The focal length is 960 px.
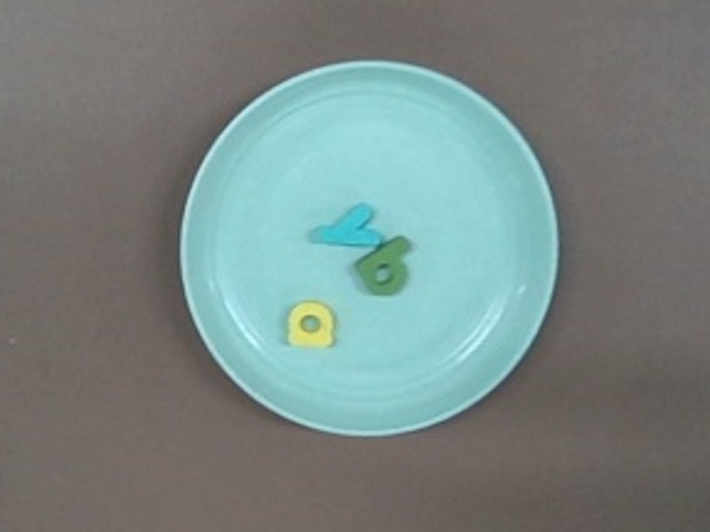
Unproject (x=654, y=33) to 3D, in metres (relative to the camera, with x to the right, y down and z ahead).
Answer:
(0.158, -0.124, 0.519)

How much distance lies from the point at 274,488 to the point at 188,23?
26.4 cm

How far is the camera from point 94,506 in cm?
54.1

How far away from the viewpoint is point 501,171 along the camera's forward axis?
1.672 feet

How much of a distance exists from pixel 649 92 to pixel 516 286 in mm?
126

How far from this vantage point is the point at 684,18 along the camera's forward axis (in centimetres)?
51.9

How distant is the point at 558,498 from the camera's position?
0.55 meters

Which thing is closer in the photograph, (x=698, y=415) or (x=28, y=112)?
(x=28, y=112)

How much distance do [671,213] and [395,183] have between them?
152mm

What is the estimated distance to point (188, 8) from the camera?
507 millimetres

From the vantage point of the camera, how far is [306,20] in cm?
51.1

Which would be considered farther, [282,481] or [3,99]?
[282,481]

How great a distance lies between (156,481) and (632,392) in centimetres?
27.4

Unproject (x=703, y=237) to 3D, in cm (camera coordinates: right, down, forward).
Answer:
(18.9, -1.5, 53.4)

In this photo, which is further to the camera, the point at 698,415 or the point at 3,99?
the point at 698,415

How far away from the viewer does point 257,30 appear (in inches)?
20.09

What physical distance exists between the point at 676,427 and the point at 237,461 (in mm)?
248

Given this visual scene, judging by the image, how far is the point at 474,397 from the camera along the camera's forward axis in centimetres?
51.6

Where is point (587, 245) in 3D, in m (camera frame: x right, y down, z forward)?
(0.126, -0.011, 0.532)

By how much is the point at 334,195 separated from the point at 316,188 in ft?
0.03

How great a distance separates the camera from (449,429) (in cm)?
54.2
